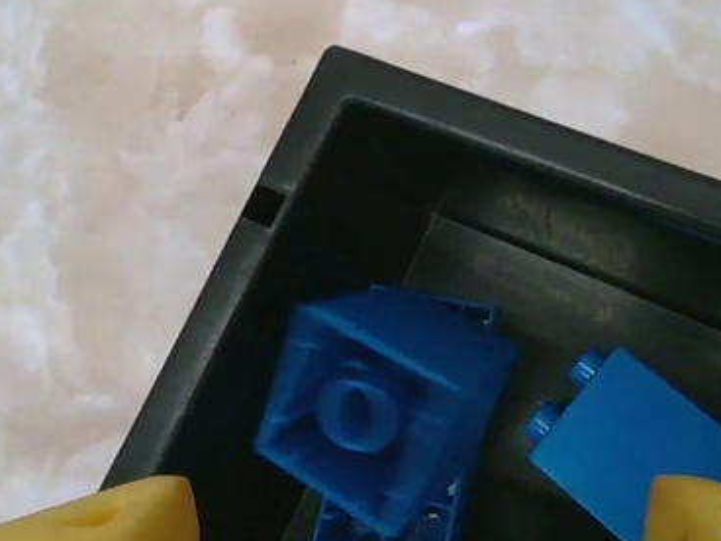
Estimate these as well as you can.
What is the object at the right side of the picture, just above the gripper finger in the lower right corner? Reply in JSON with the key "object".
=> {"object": "toy building brick"}
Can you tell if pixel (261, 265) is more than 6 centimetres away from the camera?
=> Yes
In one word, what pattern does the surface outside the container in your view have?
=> Marbled
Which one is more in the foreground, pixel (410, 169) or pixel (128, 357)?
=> Pixel (410, 169)
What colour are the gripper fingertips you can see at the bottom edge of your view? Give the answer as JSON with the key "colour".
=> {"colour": "yellow"}
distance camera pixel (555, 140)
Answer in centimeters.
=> 13.3 centimetres
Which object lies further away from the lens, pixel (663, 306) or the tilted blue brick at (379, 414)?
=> Pixel (663, 306)
